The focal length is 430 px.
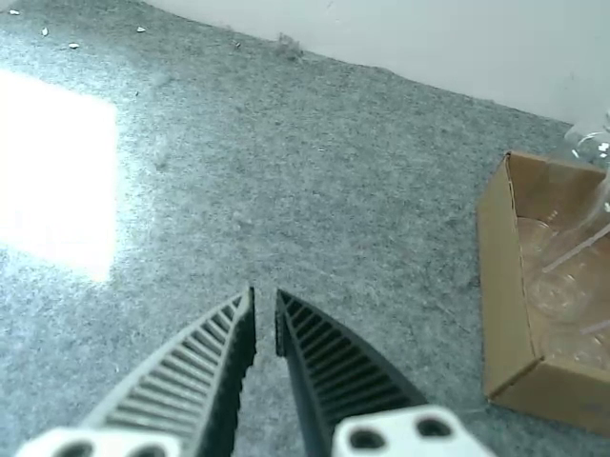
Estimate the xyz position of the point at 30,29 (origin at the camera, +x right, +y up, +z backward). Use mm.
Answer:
(-354, 259, -551)

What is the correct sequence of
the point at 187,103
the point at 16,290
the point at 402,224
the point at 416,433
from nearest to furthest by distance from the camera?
the point at 416,433, the point at 16,290, the point at 402,224, the point at 187,103

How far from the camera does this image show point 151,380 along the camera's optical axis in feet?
0.30

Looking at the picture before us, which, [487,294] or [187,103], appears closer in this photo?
[487,294]

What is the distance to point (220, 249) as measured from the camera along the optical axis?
318 mm

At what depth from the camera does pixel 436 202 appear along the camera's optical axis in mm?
371

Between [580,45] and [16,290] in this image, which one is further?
[580,45]

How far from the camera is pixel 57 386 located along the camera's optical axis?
9.62 inches

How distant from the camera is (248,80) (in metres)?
0.49

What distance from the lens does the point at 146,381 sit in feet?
0.29

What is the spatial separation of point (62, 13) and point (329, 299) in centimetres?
56.0

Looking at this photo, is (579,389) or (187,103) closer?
(579,389)

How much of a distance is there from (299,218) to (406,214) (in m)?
0.09

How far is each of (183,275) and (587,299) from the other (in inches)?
11.29

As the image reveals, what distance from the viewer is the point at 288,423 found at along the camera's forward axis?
23.9 centimetres

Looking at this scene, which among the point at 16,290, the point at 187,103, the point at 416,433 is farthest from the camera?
the point at 187,103

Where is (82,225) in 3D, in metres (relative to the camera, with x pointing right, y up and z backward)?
(-0.168, 0.004, -0.326)

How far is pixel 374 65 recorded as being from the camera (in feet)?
1.70

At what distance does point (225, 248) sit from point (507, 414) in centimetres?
21.2

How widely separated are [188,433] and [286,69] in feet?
1.60

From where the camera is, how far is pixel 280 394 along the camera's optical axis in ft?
0.82

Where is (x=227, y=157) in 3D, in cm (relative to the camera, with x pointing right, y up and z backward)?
(-7.1, 6.7, -39.2)
